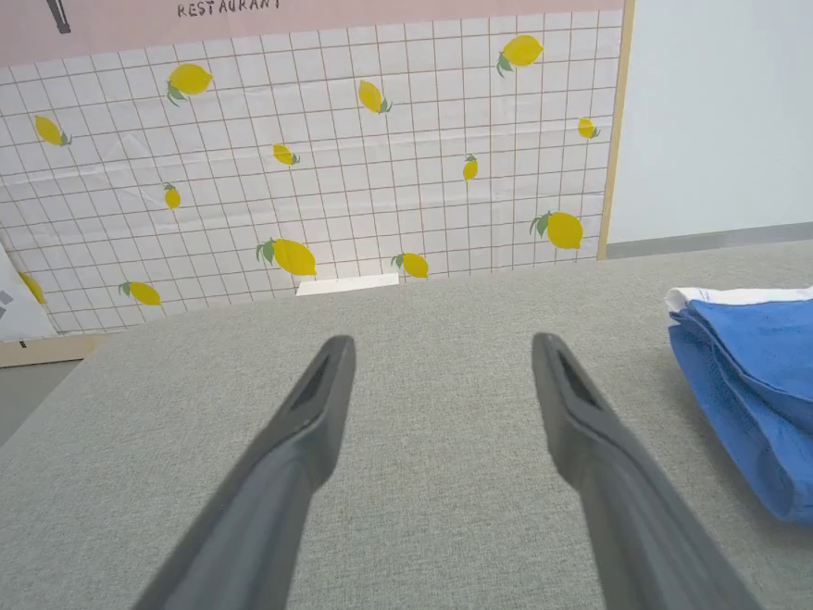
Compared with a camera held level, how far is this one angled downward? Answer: 30°
